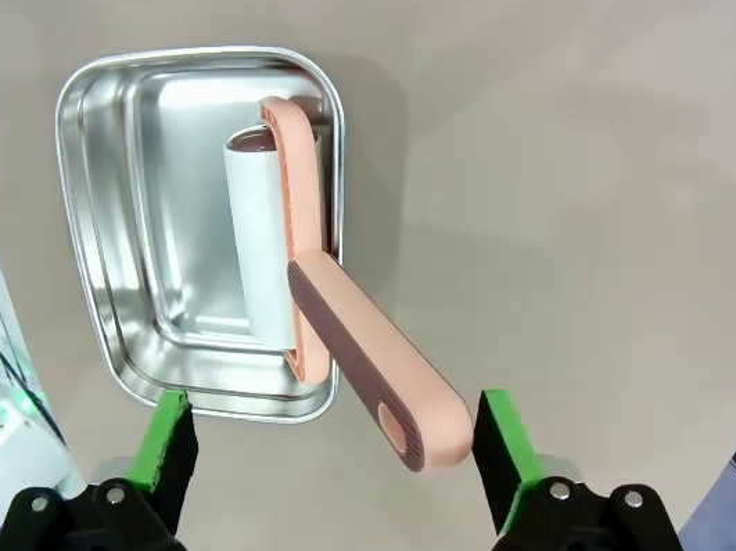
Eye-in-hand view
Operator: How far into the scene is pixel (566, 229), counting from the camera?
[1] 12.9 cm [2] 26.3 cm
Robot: [2] 26.3 cm
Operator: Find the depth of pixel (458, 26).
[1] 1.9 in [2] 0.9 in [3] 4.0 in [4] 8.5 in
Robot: [4] 8.5 in
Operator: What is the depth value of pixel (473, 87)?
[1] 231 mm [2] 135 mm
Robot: [1] 231 mm
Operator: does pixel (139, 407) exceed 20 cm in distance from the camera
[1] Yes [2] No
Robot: [1] Yes
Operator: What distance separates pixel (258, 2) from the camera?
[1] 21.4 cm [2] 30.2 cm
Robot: [1] 21.4 cm
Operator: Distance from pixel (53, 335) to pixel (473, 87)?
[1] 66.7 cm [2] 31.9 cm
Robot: [2] 31.9 cm
